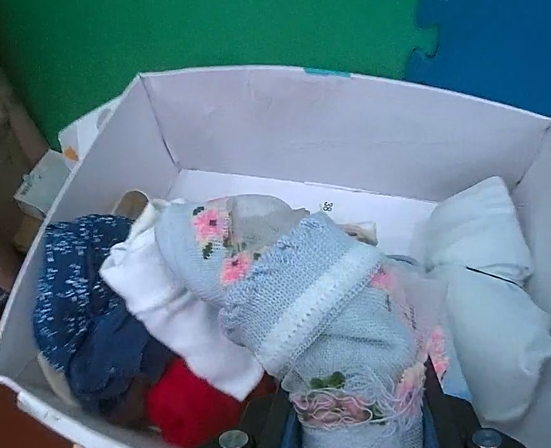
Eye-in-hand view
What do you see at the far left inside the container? A dark blue patterned fabric bundle
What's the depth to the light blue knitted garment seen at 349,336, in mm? Approx. 85 mm.
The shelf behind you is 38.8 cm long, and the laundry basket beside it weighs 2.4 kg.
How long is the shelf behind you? 38.8 cm
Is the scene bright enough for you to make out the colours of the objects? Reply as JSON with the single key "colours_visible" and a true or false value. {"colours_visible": true}
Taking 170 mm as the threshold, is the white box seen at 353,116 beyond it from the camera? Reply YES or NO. YES.
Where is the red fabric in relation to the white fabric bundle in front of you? The red fabric is below the white fabric bundle, partly under it.
